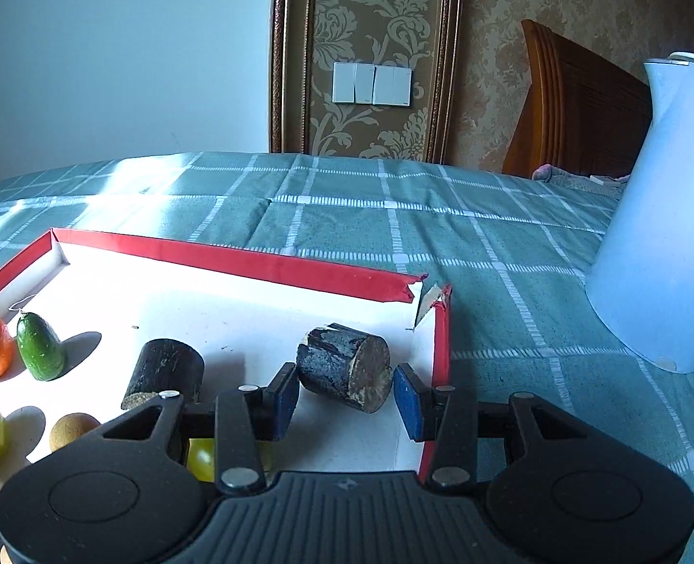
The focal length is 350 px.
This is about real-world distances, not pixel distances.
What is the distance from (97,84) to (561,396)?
941 mm

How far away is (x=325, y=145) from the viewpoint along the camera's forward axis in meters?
0.738

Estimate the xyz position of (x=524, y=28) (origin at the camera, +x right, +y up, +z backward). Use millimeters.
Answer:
(474, 677, -692)

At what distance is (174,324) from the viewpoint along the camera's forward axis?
0.667ft

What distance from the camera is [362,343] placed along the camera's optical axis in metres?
0.131

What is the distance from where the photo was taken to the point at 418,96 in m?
0.723

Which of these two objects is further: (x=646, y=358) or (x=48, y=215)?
(x=48, y=215)

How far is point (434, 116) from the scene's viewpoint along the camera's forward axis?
2.482 ft

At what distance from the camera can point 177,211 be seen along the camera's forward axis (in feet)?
1.125

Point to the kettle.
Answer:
(675, 235)

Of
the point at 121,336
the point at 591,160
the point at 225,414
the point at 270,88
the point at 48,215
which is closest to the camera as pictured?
the point at 225,414

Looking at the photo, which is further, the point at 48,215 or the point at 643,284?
the point at 48,215

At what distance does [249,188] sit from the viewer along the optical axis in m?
0.394

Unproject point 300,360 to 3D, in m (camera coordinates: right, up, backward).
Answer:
(-0.018, -0.030, -0.136)

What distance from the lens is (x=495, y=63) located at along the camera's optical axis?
2.482 ft

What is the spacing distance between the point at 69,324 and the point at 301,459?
0.605 feet

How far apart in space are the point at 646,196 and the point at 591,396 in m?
0.152

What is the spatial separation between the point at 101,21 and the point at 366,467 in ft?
3.000
